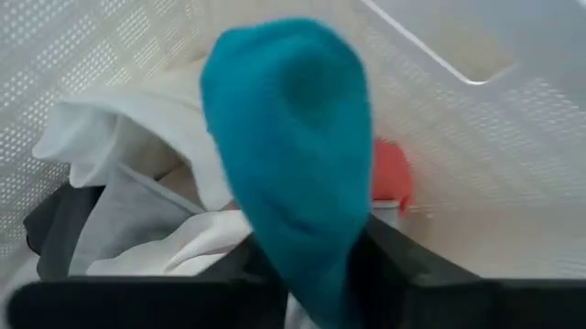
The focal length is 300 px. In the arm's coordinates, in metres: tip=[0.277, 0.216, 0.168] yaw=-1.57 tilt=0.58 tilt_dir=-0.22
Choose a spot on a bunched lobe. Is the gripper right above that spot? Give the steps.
Bunched lobe: at (288, 156)
Where the gripper would land: (322, 218)
Offset right in the image ≈ -0.018 m
Offset up in the image ≈ 0.011 m
Image right, in the arm's axes = (cos(yaw), sin(yaw)) = (cos(-1.57), sin(-1.57)) = (0.001, -1.000)
Image up, in the arm's axes = (-sin(yaw), cos(yaw)) = (1.000, 0.001)
Move = offset right · image right + offset up · image up = -0.018 · (0.001, -1.000) + 0.011 · (1.000, 0.001) = (0.011, 0.018) m
Goal = tip + move = (0.277, 0.216) + (0.011, 0.018) = (0.288, 0.234) m
Length of the move = √(0.011² + 0.018²) = 0.021 m
Lined up (within 0.02 m)? 0.021 ≥ 0.02, so no
